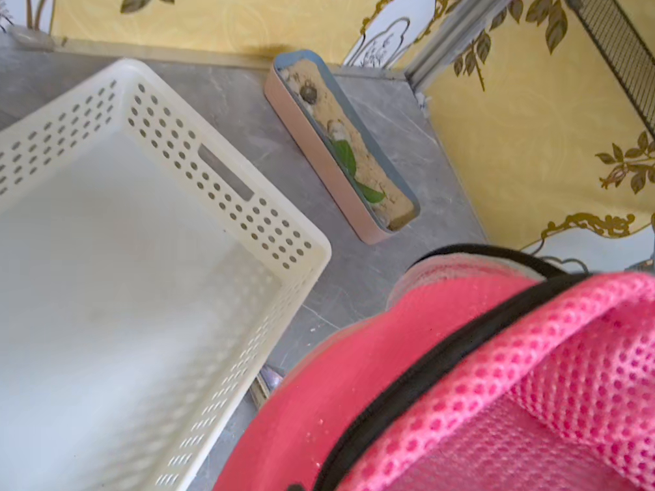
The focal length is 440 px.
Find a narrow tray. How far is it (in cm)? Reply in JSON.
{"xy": [379, 231], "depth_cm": 54.5}
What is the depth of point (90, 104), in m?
0.385
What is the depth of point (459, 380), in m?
0.085
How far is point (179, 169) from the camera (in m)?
0.460
